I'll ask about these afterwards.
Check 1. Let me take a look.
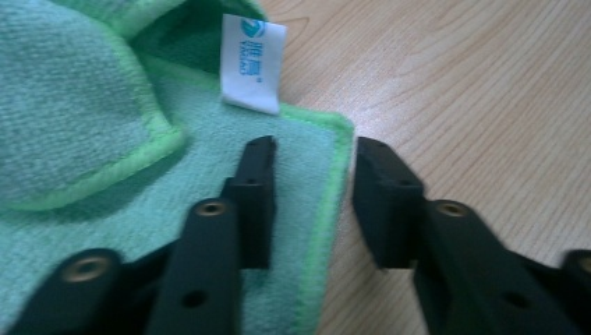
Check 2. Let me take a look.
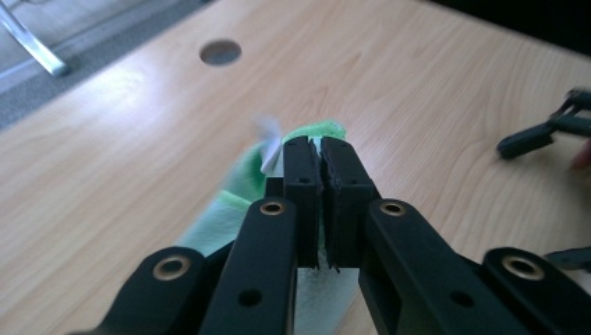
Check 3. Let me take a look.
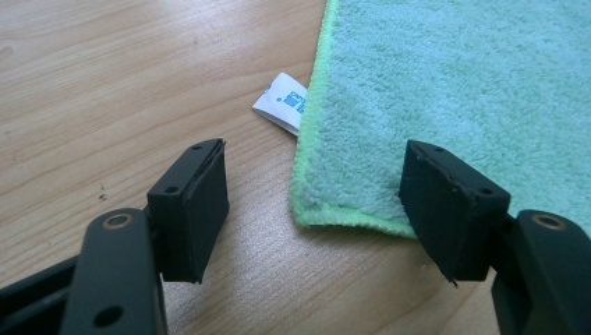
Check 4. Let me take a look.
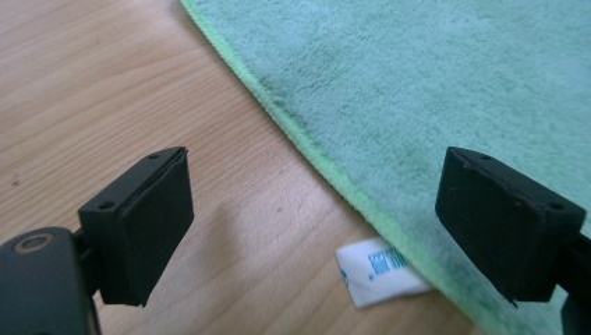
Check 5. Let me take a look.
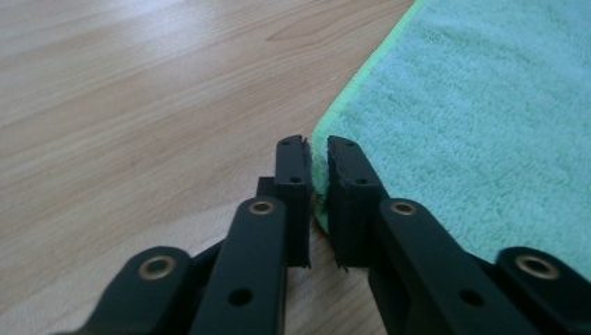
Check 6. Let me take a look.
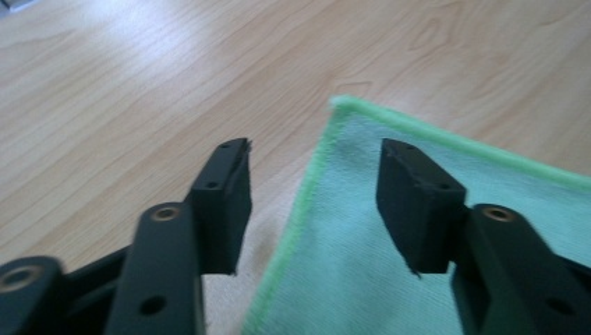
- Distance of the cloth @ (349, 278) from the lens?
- Estimated at 11.6 centimetres.
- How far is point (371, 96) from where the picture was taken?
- Depth: 17.2 centimetres.
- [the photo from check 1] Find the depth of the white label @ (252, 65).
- Depth: 11.2 centimetres.
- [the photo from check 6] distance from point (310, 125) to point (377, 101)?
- That's roughly 4.1 centimetres.
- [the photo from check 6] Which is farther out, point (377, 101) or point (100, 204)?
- Point (377, 101) is the farther one.
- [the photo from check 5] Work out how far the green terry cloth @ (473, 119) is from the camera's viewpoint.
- Close to 12.8 centimetres.
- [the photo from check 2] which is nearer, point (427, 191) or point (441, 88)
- Point (427, 191).
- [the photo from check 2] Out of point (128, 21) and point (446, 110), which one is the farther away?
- Point (128, 21), I'd say.
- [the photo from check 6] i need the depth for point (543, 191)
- It's roughly 14.5 centimetres from the lens.
